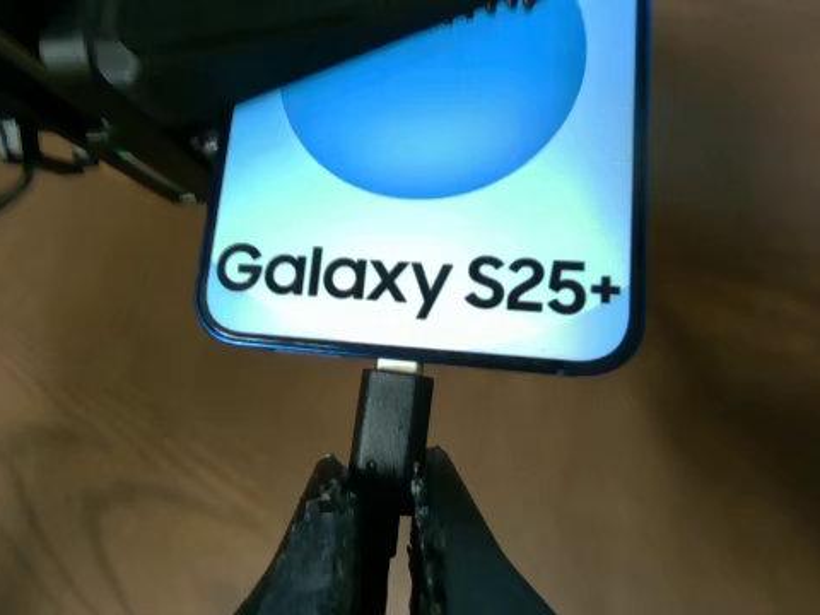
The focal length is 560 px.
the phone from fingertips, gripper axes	right: 0.01 m, up: 0.05 m, forward: 0.02 m
